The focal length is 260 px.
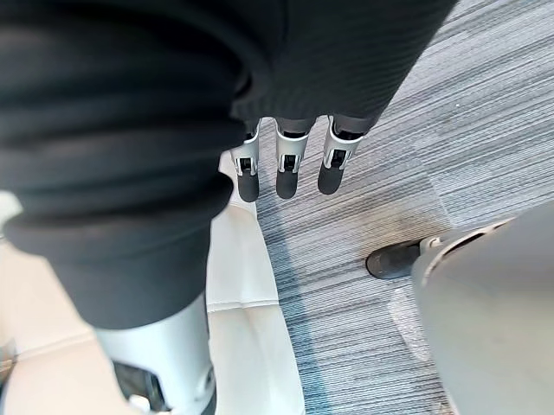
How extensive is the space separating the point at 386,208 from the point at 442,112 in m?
0.25

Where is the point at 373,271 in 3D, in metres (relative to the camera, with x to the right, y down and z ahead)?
(0.219, 0.112, 0.555)

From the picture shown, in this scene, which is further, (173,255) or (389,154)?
(389,154)

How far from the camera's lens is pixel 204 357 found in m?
0.07

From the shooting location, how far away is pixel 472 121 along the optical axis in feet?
1.82

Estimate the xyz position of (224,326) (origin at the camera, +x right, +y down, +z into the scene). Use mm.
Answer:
(-56, 133, 322)

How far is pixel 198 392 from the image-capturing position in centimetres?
6.8

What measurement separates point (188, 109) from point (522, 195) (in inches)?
26.75

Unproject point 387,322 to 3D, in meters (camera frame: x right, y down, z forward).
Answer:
(0.243, 0.216, 0.544)

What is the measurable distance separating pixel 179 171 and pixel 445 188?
2.081 feet

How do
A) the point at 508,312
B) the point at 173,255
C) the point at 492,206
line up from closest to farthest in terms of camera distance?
the point at 173,255
the point at 508,312
the point at 492,206

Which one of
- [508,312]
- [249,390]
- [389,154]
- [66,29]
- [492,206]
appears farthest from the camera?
[389,154]

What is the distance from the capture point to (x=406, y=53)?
6.2 cm

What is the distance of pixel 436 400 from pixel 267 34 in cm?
66.2

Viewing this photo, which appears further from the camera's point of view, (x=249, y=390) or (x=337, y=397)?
(x=337, y=397)

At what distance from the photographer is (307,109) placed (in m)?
0.07

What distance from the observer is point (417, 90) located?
23.82 inches

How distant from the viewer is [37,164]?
0.129 feet

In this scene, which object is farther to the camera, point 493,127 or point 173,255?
point 493,127

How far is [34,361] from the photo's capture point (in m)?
0.32

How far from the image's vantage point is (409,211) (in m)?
0.57

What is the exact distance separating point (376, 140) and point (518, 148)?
26.9 cm

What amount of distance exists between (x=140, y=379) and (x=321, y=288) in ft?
1.89
